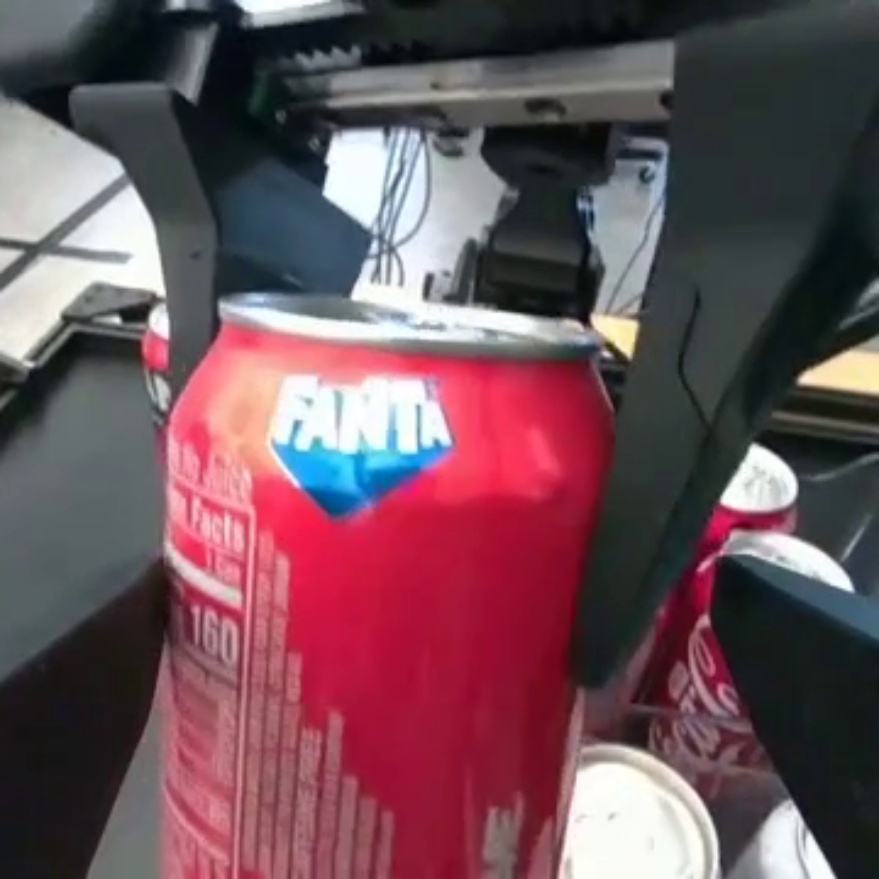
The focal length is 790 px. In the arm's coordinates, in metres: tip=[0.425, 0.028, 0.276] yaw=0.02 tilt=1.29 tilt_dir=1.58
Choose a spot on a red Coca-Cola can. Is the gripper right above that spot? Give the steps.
Red Coca-Cola can: at (704, 736)
Spot straight below the gripper: (459, 584)
Gap right in the image ≈ 0.135 m
Gap up in the image ≈ 0.123 m (measured parallel to the ground, though from here the point appears below the landing spot)
Image right, in the arm's axes = (cos(yaw), sin(yaw)) = (cos(0.02), sin(0.02)) = (1.000, 0.020)
Image up, in the arm's axes = (-sin(yaw), cos(yaw)) = (-0.020, 1.000)
Move = gap right · image right + gap up · image up = 0.135 · (1.000, 0.020) + 0.123 · (-0.020, 1.000) = (0.133, 0.126) m
Target = tip + move = (0.425, 0.028) + (0.133, 0.126) = (0.558, 0.154) m
Length of the move = √(0.133² + 0.126²) = 0.183 m
Lined up (within 0.02 m)? 0.183 ≥ 0.02, so no
